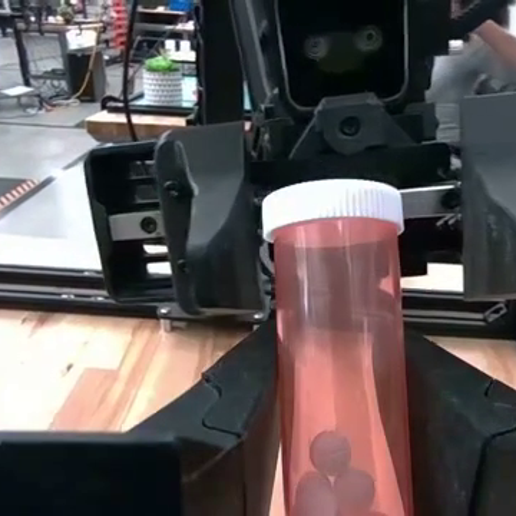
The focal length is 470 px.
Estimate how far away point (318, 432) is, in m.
0.08
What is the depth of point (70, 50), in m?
5.08
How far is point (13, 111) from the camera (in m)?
4.96
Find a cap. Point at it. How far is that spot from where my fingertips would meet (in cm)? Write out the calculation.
Where the fingertips would meet: pixel (339, 342), depth ≈ 11.0 cm
Cap: pixel (308, 201), depth ≈ 8.9 cm
Ahead = object depth − fingertip depth = 8.9 − 11.0 = -2.1 cm
Right of the fingertips ≈ -0.8 cm
Down from the fingertips ≈ -3.1 cm
Total distance = √(ahead² + right² + down²) = √((-2.1)² + (-0.8)² + (-3.1)²) = 3.8 cm
